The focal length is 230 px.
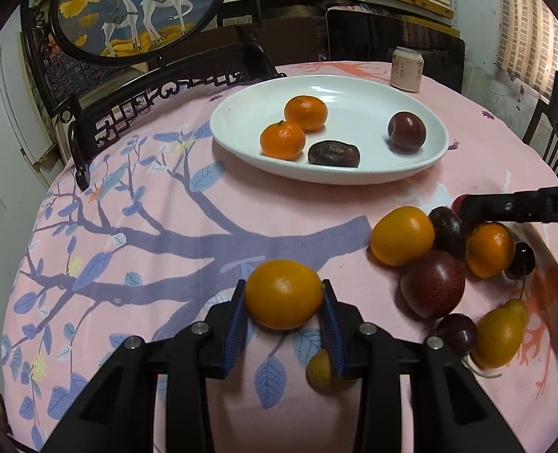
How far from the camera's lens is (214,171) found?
0.204 meters

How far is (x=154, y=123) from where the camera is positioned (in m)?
0.313

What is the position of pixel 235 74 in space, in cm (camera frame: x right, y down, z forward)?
(-8.4, -29.2, 36.5)

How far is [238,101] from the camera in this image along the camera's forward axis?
0.258m

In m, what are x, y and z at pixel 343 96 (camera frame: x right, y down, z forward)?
(0.092, -0.188, 0.285)

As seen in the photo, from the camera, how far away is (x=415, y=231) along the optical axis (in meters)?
0.110

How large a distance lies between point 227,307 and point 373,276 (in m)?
0.088

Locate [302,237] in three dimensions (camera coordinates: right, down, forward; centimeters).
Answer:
(1.6, 0.7, 15.2)

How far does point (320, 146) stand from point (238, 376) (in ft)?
0.534

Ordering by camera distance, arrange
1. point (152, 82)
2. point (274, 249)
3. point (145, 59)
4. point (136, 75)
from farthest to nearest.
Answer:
1. point (136, 75)
2. point (152, 82)
3. point (145, 59)
4. point (274, 249)

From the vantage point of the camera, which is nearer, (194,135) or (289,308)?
(289,308)

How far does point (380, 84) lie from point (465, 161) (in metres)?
0.163

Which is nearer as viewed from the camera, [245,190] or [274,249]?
[274,249]

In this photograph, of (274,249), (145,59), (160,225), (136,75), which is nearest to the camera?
(274,249)

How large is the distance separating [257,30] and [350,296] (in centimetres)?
46.5

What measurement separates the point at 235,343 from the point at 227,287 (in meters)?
0.054

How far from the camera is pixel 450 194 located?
0.543 feet

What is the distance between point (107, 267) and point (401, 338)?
0.218m

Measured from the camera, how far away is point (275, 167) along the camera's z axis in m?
0.151

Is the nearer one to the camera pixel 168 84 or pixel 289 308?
pixel 289 308

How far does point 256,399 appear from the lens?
92mm

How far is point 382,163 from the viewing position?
18.6 centimetres

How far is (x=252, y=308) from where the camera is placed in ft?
0.332
